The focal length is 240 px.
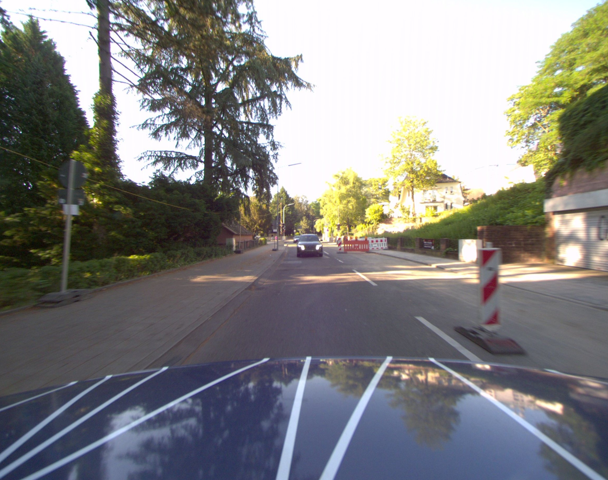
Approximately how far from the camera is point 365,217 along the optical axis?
153 ft

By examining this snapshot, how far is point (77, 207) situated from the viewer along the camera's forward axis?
5033 mm

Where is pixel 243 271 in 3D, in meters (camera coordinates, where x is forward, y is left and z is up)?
(10.62, 2.65, -1.38)

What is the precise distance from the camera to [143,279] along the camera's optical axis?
322 inches

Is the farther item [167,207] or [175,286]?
[167,207]

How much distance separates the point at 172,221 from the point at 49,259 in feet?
13.1

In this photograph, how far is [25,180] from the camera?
1878 centimetres

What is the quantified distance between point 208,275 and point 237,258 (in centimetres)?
657

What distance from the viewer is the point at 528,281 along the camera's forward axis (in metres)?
7.30

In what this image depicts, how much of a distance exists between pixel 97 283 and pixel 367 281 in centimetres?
780

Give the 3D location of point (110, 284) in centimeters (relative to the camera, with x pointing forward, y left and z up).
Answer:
(686, 543, -125)

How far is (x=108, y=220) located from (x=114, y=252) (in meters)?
1.45

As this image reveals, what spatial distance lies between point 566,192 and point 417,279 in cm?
682

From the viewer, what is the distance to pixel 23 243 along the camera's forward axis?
835 centimetres

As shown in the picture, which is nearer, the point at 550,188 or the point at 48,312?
the point at 48,312

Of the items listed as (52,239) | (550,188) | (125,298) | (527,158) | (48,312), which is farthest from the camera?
(527,158)

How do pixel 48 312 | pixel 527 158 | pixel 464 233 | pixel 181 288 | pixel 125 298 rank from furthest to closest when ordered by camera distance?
pixel 527 158 → pixel 464 233 → pixel 181 288 → pixel 125 298 → pixel 48 312

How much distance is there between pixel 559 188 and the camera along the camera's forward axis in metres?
9.03

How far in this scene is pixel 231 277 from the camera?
360 inches

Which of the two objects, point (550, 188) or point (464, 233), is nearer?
point (550, 188)

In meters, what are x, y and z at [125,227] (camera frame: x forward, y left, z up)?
(8.67, 6.37, 0.45)

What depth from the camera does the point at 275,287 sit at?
7902mm

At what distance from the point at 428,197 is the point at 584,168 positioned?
38.9 metres
